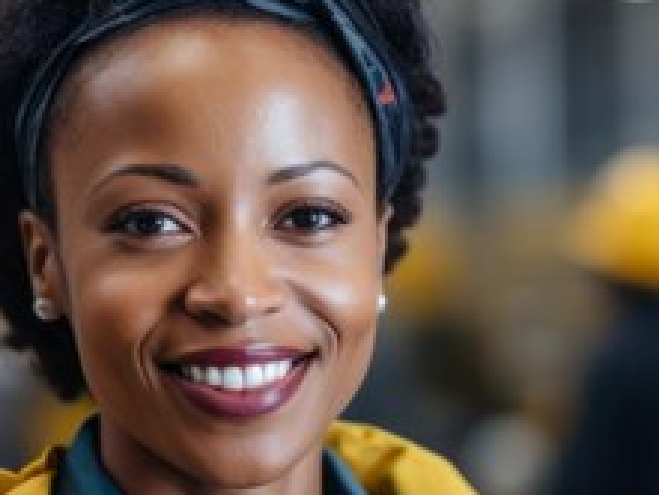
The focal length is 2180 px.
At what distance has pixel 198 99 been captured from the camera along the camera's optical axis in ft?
5.10

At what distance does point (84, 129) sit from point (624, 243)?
465 cm

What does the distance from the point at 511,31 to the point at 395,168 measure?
84.9 feet

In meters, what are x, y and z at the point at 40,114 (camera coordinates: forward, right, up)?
(1.63, -0.22, 0.10)

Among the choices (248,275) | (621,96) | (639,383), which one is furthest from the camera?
(621,96)

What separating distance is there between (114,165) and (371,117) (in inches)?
8.8

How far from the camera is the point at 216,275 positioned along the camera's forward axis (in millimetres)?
1549

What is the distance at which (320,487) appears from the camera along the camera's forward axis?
1.82 metres

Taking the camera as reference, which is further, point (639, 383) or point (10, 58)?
point (639, 383)

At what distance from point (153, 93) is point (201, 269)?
130 millimetres

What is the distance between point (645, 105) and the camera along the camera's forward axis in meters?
23.6

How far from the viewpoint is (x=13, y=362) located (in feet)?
6.74

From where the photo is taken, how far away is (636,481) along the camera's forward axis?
19.6ft

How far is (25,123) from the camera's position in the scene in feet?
5.45

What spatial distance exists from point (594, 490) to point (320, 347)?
4465 mm

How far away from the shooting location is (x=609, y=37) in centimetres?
2995

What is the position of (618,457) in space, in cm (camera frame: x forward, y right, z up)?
(598, 79, -57)

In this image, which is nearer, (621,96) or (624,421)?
(624,421)

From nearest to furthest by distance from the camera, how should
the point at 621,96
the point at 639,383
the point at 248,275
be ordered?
the point at 248,275 → the point at 639,383 → the point at 621,96

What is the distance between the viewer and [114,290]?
1560mm

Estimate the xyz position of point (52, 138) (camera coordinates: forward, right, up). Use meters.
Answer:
(1.63, -0.21, 0.08)

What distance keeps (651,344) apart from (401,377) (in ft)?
6.06

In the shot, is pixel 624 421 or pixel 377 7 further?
pixel 624 421
